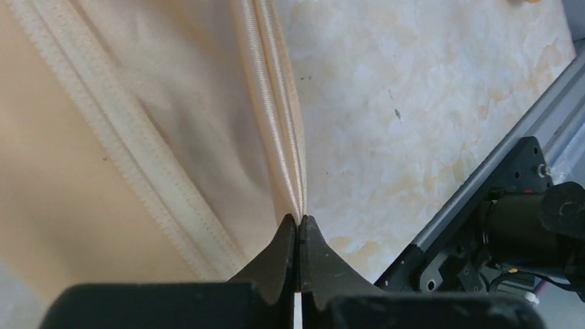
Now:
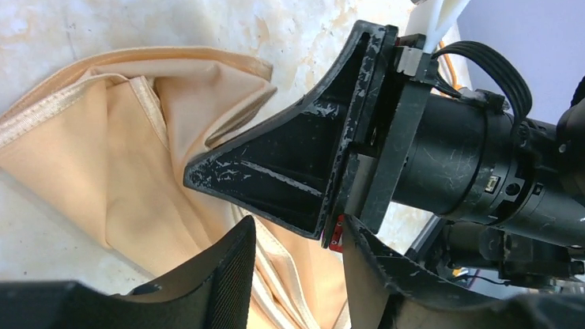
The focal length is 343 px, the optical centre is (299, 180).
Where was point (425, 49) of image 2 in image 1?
moved
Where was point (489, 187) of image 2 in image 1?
moved
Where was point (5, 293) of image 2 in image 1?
on the gripper
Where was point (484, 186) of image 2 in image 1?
moved
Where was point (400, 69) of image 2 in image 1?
moved
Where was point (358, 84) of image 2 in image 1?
moved
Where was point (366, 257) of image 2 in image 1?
on the gripper
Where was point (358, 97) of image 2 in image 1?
moved
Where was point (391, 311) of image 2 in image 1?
on the gripper
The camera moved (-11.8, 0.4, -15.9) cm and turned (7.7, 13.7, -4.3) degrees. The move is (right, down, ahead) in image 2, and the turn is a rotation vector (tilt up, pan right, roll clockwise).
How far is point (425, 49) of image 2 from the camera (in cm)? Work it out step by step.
Same point in image 1: it moved, so can't triangulate
Estimated depth ≈ 13.5 cm
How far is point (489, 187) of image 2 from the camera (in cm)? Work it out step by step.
Same point in image 1: it moved, so can't triangulate
Estimated depth ≈ 14.8 cm
